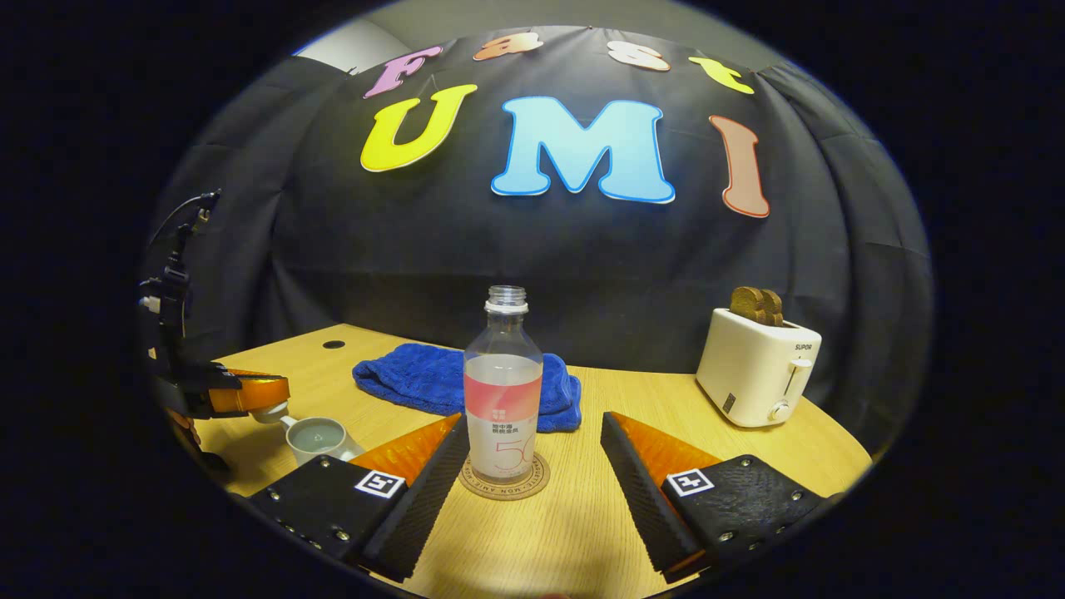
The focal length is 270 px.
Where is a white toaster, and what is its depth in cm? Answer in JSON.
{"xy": [755, 364], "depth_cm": 22.8}
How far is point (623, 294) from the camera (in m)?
0.465
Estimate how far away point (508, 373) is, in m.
0.163
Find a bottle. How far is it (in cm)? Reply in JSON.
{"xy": [501, 358], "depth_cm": 16.4}
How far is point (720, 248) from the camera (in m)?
0.411
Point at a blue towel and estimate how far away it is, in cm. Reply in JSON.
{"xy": [412, 377], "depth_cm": 34.8}
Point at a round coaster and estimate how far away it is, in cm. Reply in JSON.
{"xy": [530, 485], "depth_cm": 18.8}
